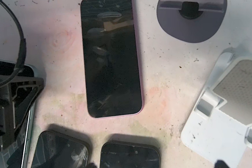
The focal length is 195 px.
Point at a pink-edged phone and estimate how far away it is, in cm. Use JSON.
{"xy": [111, 53], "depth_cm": 24.5}
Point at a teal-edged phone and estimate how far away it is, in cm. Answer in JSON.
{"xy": [2, 167], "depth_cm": 25.0}
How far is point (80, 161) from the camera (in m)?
0.233
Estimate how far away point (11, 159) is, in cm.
24.9
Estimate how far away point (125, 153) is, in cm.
22.7
